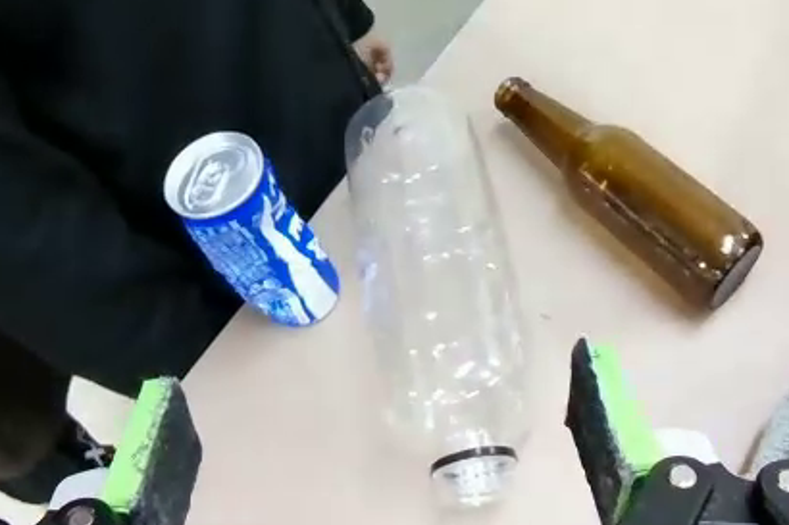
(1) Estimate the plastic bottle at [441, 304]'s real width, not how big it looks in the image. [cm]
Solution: 7.6
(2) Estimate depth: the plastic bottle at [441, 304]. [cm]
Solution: 32.5
